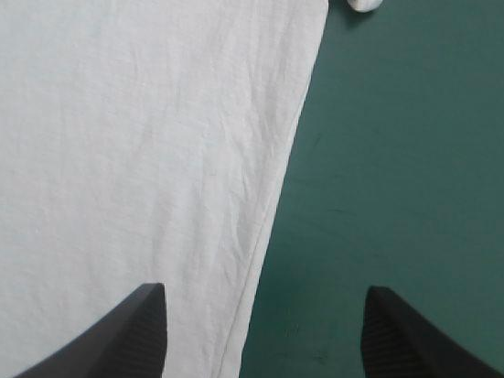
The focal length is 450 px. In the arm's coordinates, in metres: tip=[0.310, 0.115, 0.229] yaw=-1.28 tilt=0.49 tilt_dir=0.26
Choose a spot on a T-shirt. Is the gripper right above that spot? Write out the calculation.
T-shirt: pixel (134, 165)
Spot straight below the gripper: (256, 282)
Gap right in the image ≈ -0.074 m
Gap up in the image ≈ 0.067 m
Image right, in the arm's axes = (cos(yaw), sin(yaw)) = (cos(-1.28), sin(-1.28)) = (0.287, -0.958)
Image up, in the arm's axes = (-sin(yaw), cos(yaw)) = (0.958, 0.287)
Move = gap right × image right + gap up × image up = -0.074 × (0.287, -0.958) + 0.067 × (0.958, 0.287) = (0.043, 0.090) m
New position = tip + move = (0.310, 0.115) + (0.043, 0.090) = (0.353, 0.205) m
Distance to move = √(0.043² + 0.090²) = 0.100 m
Lined up (within 0.02 m)? 0.100 ≥ 0.02, so no
